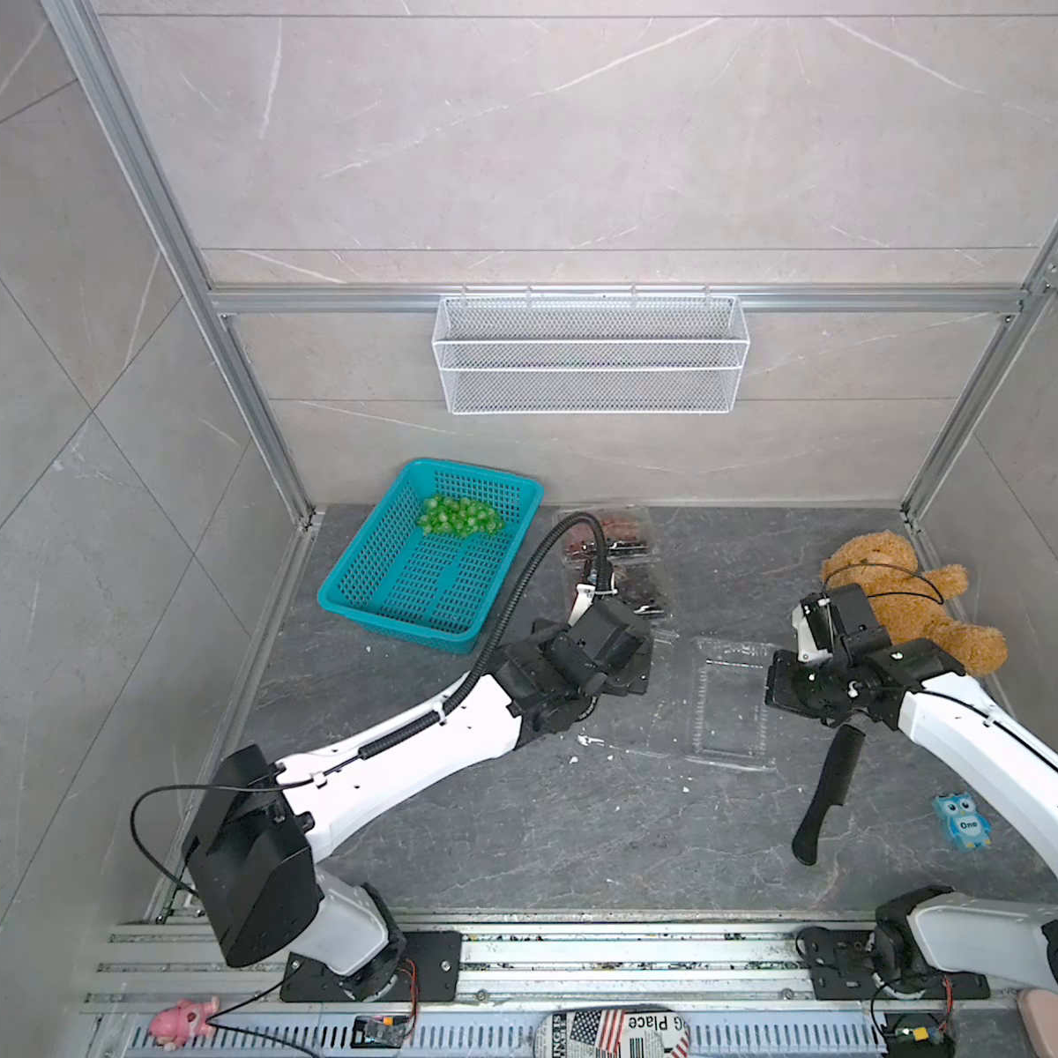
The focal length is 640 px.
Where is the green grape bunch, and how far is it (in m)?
(455, 515), 1.155 m
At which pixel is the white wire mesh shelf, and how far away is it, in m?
(485, 364), 0.955 m
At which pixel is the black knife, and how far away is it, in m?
(804, 845), 0.838 m
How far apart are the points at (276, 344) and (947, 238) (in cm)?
99.8
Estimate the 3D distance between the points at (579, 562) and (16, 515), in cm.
70.8
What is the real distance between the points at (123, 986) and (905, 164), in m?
1.373
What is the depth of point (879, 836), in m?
0.852
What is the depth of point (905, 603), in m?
0.987
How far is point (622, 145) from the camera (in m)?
0.788
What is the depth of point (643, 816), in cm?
86.4
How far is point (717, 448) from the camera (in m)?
1.163
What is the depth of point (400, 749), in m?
0.472
